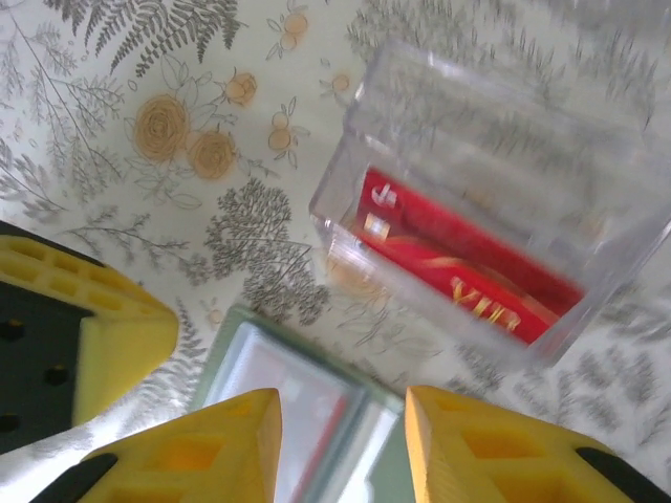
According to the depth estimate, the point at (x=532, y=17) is 0.18 metres from the camera.
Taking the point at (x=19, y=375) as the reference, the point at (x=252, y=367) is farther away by 0.10 metres.
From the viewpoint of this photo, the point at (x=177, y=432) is 0.07 metres away.
